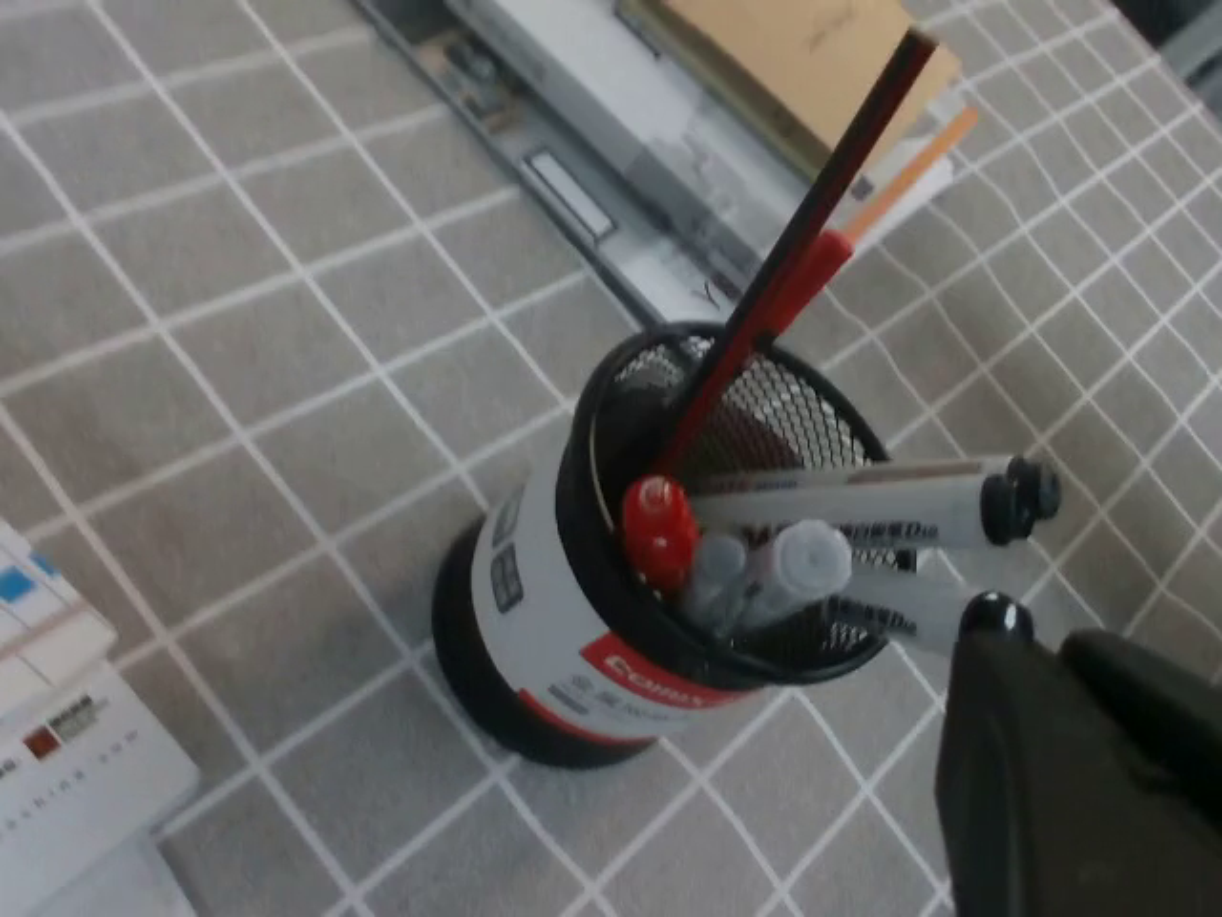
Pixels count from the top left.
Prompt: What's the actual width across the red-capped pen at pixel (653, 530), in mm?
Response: 15 mm.

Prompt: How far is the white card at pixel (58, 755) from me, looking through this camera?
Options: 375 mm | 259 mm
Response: 259 mm

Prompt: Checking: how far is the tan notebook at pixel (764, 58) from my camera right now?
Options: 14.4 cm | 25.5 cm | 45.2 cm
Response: 45.2 cm

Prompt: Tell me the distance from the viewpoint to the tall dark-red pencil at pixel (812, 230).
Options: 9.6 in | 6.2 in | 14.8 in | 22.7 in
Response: 9.6 in

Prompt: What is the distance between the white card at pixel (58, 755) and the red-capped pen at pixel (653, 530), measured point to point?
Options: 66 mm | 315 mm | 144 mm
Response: 144 mm

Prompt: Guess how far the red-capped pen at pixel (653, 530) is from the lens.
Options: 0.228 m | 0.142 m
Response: 0.228 m

